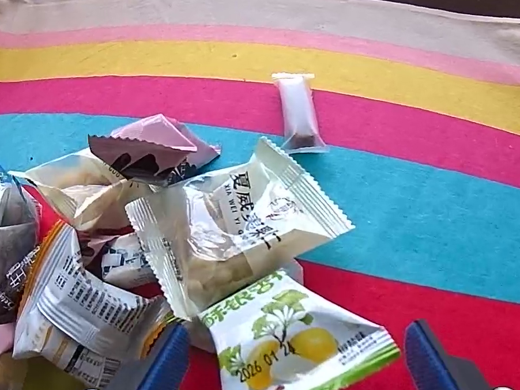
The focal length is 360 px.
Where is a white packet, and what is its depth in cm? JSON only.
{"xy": [211, 233], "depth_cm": 13.4}
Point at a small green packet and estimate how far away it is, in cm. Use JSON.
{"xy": [288, 347], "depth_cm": 10.7}
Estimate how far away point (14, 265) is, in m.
0.13
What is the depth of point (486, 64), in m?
0.21
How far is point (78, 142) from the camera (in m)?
0.20
